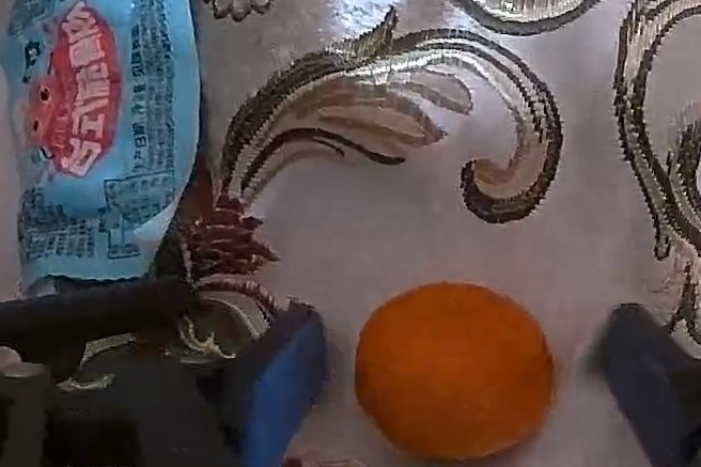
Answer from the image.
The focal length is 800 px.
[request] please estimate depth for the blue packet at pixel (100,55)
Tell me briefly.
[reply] The camera is separated from the blue packet at pixel (100,55) by 17.9 cm.
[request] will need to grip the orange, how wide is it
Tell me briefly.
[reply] The orange is roughly 3.7 cm across.
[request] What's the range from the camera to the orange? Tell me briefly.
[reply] The camera sees the orange at a depth of 13.8 cm.
